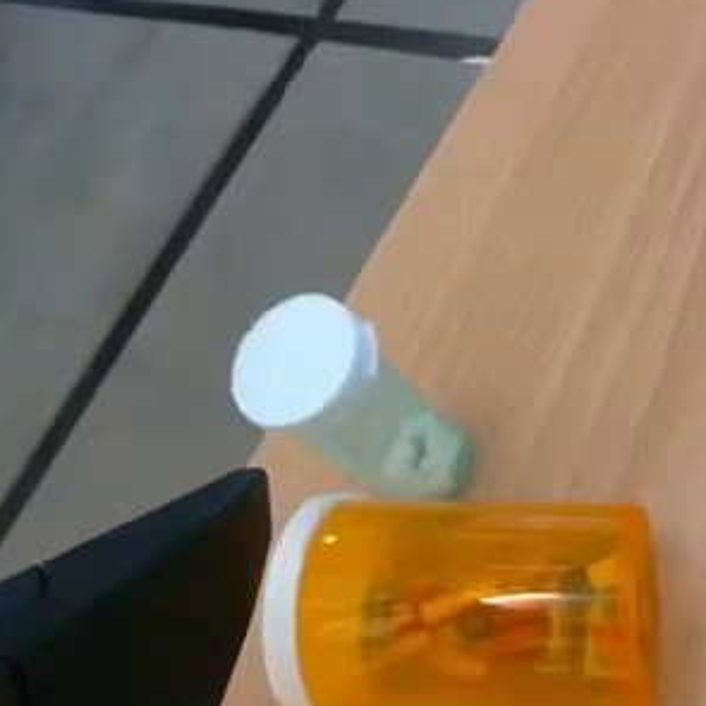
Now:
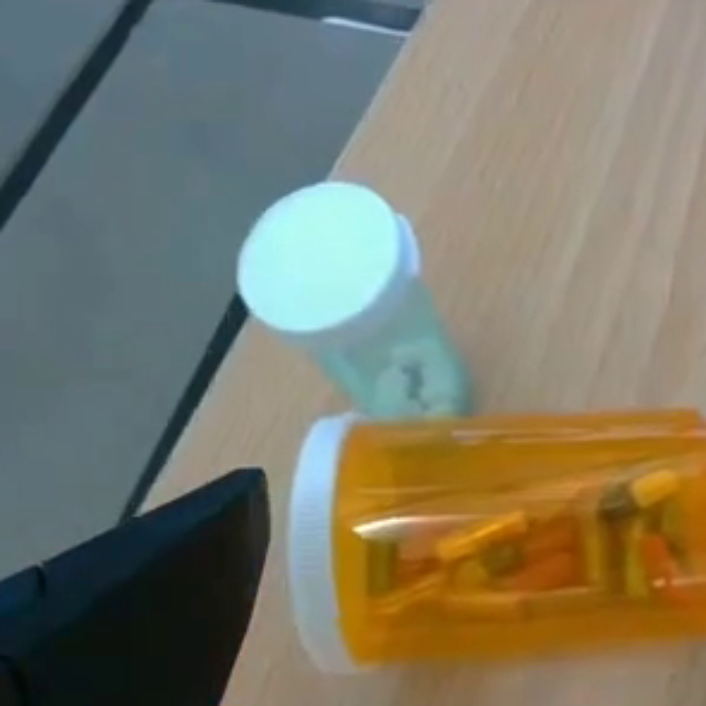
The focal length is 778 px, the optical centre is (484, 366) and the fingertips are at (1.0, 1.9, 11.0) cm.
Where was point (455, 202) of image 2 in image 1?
[476, 285]
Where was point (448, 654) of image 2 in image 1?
out of view
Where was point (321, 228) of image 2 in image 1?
[294, 338]
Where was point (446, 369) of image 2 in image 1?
[446, 442]
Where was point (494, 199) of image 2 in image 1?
[508, 282]
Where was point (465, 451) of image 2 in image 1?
[430, 526]
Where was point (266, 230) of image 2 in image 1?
[255, 338]
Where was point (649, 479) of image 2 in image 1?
[602, 565]
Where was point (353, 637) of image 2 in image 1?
[318, 694]
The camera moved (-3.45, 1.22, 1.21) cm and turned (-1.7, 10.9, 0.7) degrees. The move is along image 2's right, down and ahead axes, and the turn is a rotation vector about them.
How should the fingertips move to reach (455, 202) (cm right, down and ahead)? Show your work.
Same point in image 1: (476, 285)
Lens distortion: small
Without the rotation = (476, 285) rotated by (1.7, -10.9, -0.7) degrees = (324, 261)
Shift in x = 324 - 455 = -131 px
Pixels from centre = 324 - 484 = -160 px
Depth = (focal length * move right - pixels from centre * move ahead) / shift = (778 * (-3.45) - (-160) * 1.21) / (-131) = (-2684.1 - (-193.6)) / (-131) = -2490.5 / (-131) = 19.0 cm
Right of the camera = (x - centre x) * depth / focal length = (455 - 484) * 19.0 / 778 = -0.7 cm
Down from the camera = (y - centre y) * depth / focal length = (202 - 366) * 19.0 / 778 = -4.0 cm
From the fingertips = (right, down, depth) - fingertips = (-0.7, -4.0, 19.0) - (1.0, 1.9, 11.0) = (-1.7, -5.9, 8.0) cm
Would the fingertips close on that exact spot? no
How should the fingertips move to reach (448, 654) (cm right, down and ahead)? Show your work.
Same point in image 1: out of view, so can't triangulate
Estimated depth ≈ 13.2 cm
Right of the camera = (x - centre x) * depth / focal length = (448 - 484) * 13.2 / 778 = -0.6 cm
Down from the camera = (y - centre y) * depth / focal length = (654 - 366) * 13.2 / 778 = 4.9 cm
From the fingertips = (right, down, depth) - fingertips = (-0.6, 4.9, 13.2) - (1.0, 1.9, 11.0) = (-1.6, 3.0, 2.2) cm
Would the fingertips close on that exact spot? no
